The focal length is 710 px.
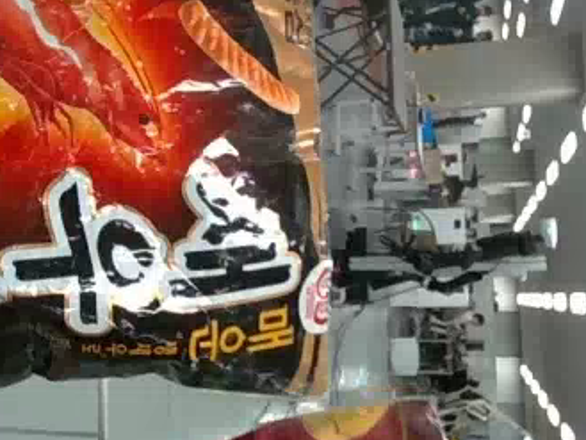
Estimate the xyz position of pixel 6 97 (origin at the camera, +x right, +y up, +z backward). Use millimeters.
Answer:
(-81, 35, -193)

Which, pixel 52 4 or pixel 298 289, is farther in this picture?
pixel 298 289

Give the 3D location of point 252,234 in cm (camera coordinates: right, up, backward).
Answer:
(-1.3, -0.4, -21.9)

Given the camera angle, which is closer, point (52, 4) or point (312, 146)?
point (52, 4)

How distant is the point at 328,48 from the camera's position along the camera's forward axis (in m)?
4.990

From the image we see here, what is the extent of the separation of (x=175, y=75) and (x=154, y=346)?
8.2 centimetres

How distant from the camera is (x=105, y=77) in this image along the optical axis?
0.659ft

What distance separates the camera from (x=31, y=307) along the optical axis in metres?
0.190

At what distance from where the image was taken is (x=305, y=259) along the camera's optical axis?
0.231 meters

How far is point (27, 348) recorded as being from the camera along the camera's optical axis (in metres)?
0.198

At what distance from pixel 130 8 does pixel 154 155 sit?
4.5cm

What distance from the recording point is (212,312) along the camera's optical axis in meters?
0.215

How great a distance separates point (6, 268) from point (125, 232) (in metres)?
0.034

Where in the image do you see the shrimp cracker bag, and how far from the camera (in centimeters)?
[84,120], 19.8 centimeters

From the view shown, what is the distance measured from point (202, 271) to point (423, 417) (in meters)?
0.076

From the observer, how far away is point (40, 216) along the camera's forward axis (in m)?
0.193

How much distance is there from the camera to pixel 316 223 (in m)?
0.235
